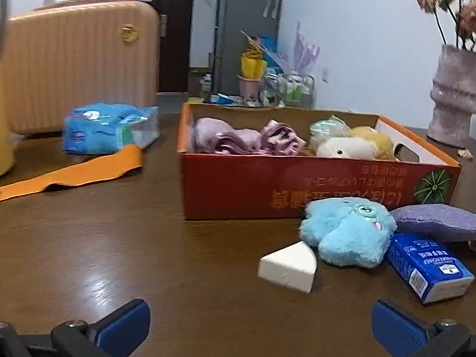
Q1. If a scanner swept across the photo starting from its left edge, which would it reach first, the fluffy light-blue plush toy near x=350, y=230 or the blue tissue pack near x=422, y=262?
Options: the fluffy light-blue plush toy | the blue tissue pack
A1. the fluffy light-blue plush toy

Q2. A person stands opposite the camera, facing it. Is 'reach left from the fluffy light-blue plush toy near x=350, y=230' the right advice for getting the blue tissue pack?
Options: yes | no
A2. yes

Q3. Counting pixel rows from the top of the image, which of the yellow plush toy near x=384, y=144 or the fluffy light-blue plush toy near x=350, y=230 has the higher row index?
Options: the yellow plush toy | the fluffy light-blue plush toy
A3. the fluffy light-blue plush toy

